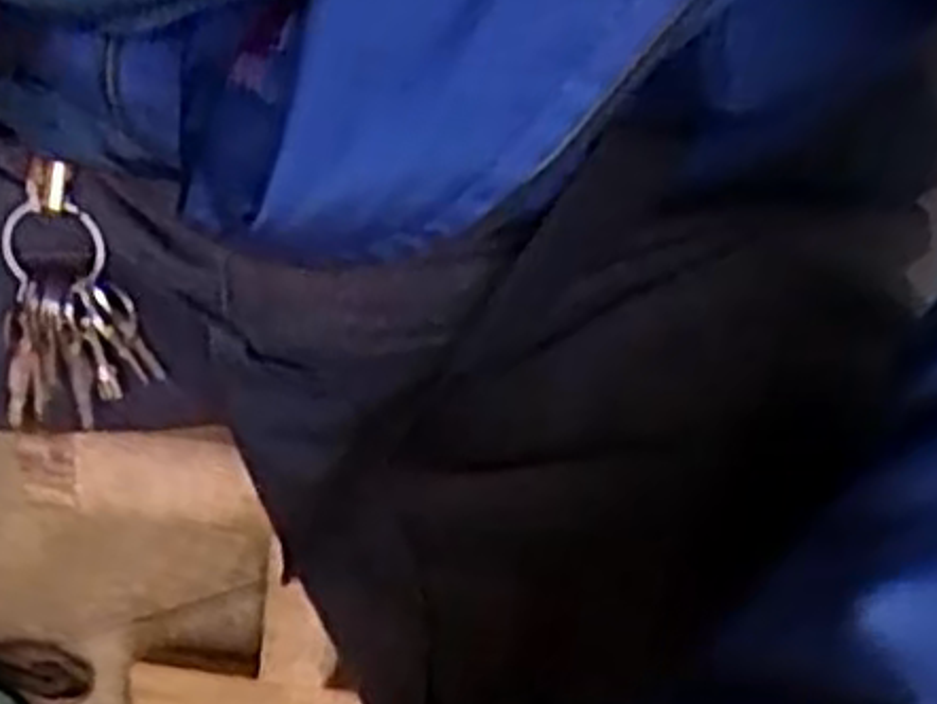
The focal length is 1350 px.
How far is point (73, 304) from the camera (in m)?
0.465
